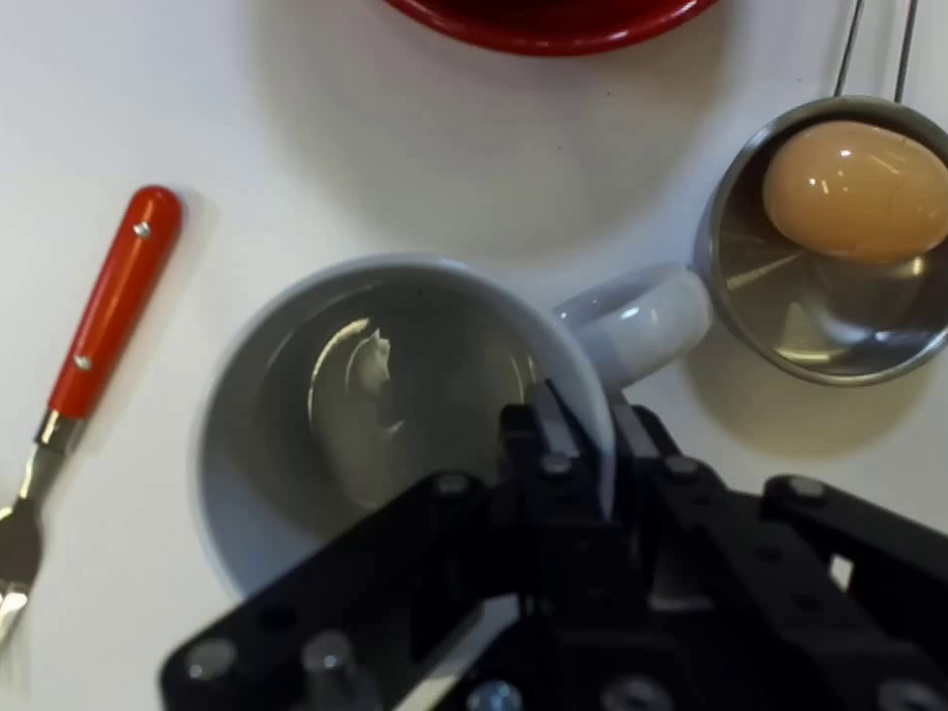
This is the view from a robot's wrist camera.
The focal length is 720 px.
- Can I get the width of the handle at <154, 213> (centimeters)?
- Something like 1.8 centimeters.
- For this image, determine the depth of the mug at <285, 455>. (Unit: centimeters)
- I'd estimate 19.5 centimeters.
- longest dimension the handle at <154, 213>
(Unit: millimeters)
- It's about 91 millimeters long.
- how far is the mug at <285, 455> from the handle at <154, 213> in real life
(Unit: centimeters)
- About 11.4 centimeters apart.
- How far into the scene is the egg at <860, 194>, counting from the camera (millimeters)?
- 229 millimeters.
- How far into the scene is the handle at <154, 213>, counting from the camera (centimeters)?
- 25.4 centimeters, roughly.
